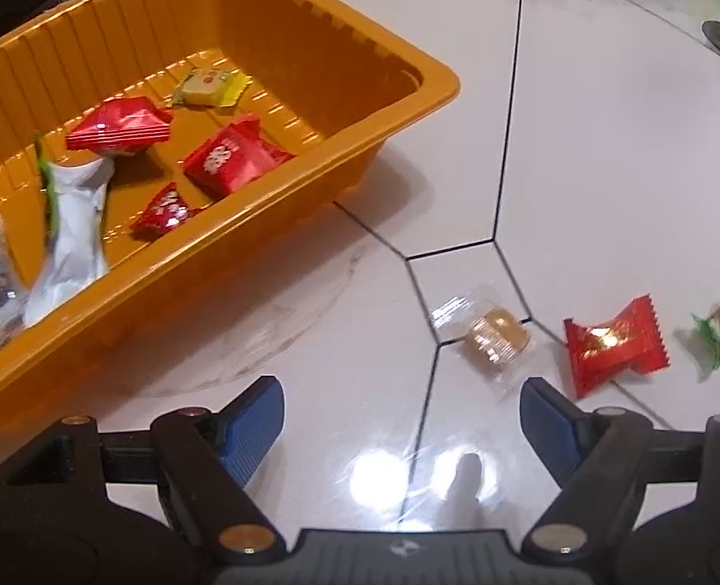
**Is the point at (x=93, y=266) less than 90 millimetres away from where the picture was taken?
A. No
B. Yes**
A

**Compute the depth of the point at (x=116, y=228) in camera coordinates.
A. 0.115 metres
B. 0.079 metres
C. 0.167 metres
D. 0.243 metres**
D

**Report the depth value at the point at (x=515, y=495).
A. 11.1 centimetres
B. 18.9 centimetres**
B

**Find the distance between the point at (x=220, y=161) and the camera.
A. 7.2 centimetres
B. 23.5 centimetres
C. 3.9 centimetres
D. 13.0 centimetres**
B

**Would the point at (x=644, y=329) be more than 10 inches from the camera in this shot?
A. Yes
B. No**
B

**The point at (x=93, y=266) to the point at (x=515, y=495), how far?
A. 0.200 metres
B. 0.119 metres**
A

